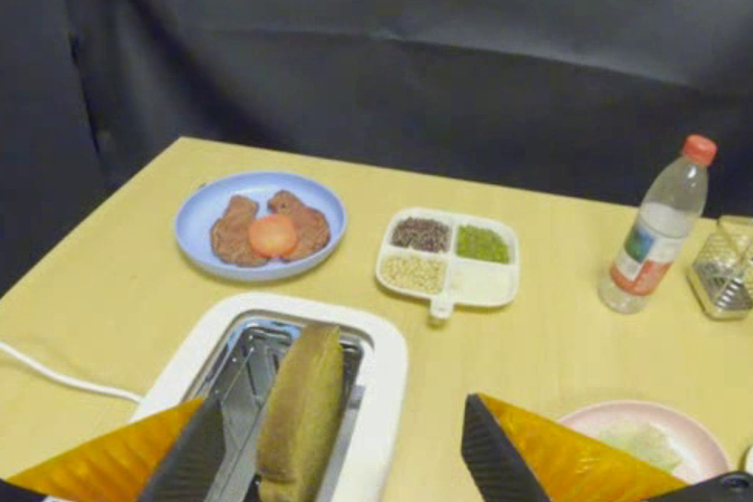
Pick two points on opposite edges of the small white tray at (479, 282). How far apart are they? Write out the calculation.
Real size ≈ 16.2 cm
Edges: (377, 255), (518, 278)
Apparent size = √((518 − 377)² + (278 − 255)²) = 143 px
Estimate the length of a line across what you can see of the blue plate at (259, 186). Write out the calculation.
Real size ≈ 20.3 cm
Edges: (175, 226), (344, 226)
Apparent size = 344 − 175 = 169 px
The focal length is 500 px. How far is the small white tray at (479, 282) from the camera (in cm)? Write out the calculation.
Distance = focal length × real size ÷ apparent size = 500 × 16.2 ÷ 143 = 56.6 cm
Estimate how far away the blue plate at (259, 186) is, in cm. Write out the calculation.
Distance = focal length × real size ÷ apparent size = 500 × 20.3 ÷ 169 = 60.1 cm
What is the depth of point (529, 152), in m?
0.83
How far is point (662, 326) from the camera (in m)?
0.48
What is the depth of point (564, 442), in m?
0.11
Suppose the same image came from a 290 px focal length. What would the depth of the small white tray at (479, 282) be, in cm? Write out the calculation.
Distance = focal length × real size ÷ apparent size = 290 × 16.2 ÷ 143 = 32.9 cm
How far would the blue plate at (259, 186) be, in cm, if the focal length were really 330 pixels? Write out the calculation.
Distance = focal length × real size ÷ apparent size = 330 × 20.3 ÷ 169 = 39.6 cm
